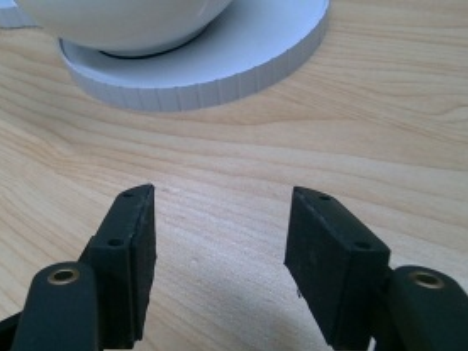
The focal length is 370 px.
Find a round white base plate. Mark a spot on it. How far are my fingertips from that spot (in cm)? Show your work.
Where the fingertips would meet: pixel (221, 231), depth ~ 11.2 cm
Round white base plate: pixel (261, 38), depth ~ 19.3 cm
Forward = object depth - fingertip depth = 19.3 - 11.2 = 8.1 cm
Right of the fingertips ~ 2.8 cm
Down from the fingertips ~ -9.6 cm
Straight-line distance = sqrt(forward**2 + right**2 + down**2) = sqrt(8.1**2 + 2.8**2 + (-9.6)**2) = 12.9 cm
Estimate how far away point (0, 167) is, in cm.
18.9
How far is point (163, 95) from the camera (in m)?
0.18
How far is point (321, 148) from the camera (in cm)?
16.3
